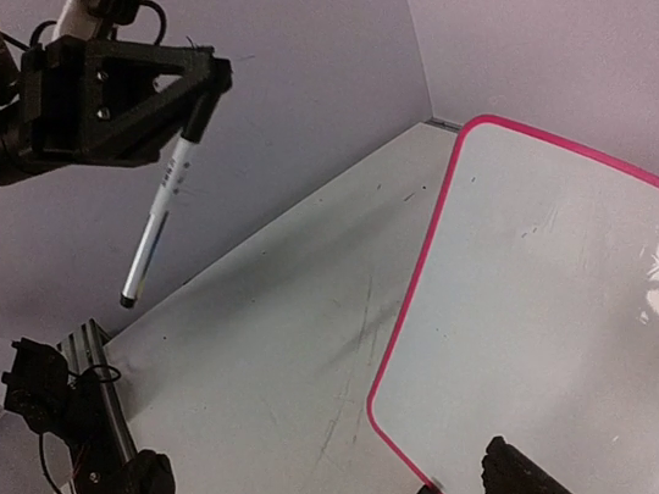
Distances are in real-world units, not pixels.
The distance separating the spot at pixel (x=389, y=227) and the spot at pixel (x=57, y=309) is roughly 524 millimetres.
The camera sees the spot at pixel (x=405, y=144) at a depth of 751 millimetres.
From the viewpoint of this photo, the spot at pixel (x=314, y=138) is 707 millimetres away.
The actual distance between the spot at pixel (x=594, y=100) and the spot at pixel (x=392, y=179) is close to 349 millimetres.
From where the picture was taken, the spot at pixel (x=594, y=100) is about 501 millimetres away.
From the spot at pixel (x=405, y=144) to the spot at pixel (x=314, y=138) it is 172 millimetres.
